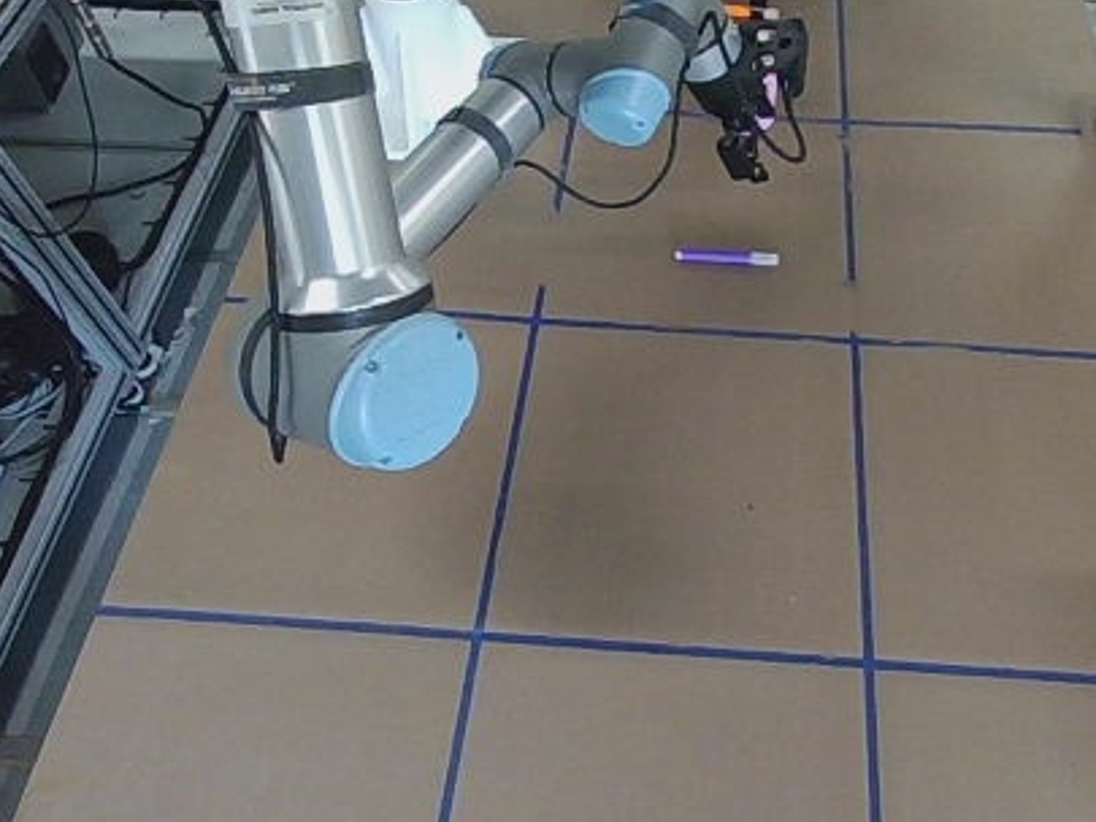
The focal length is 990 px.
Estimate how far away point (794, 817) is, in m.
0.925
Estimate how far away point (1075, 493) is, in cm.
111.8
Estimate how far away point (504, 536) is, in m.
1.088
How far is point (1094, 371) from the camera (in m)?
1.215
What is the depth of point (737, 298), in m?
1.275
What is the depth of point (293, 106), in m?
0.640
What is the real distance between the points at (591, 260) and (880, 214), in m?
0.403
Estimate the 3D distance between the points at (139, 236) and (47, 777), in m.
1.644
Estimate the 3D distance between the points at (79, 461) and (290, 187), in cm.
164.0
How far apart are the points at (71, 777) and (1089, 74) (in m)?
1.582
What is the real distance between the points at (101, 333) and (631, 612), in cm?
153.4
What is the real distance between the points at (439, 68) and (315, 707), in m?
0.849
